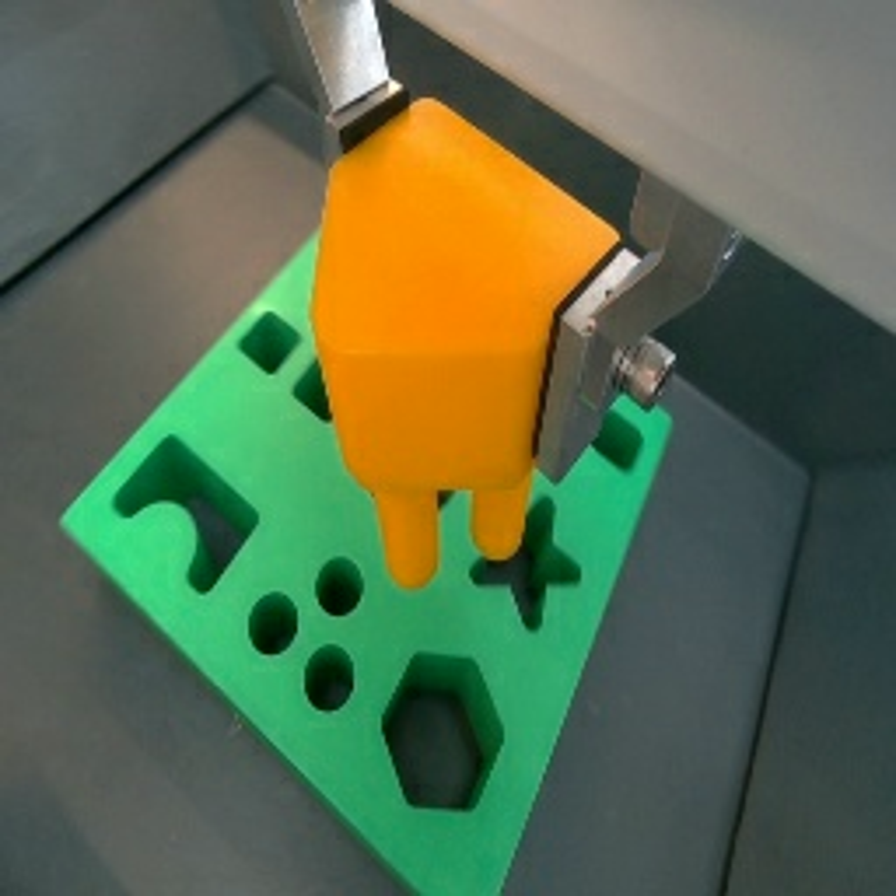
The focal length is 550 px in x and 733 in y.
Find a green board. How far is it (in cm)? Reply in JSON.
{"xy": [236, 519], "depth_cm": 29.4}
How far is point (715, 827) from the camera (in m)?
0.280
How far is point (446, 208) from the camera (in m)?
0.124
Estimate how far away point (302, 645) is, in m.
0.242
